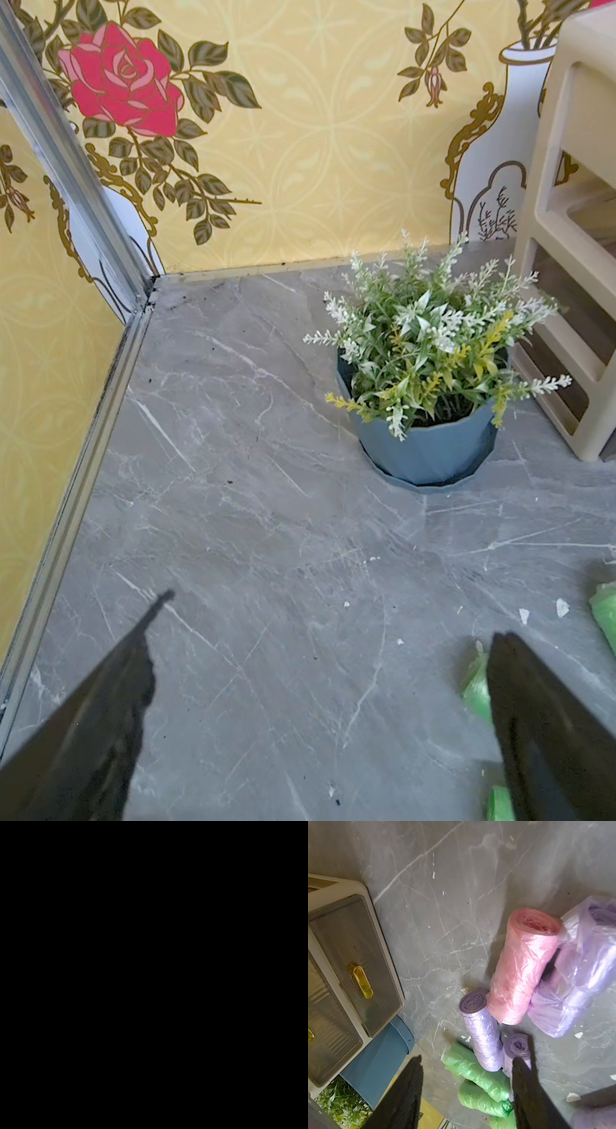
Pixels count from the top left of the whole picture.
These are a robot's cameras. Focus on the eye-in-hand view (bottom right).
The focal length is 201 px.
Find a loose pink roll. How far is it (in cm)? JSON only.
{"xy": [522, 965], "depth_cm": 14.7}
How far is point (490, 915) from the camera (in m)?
0.179
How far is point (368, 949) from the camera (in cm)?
26.2
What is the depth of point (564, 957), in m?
0.132
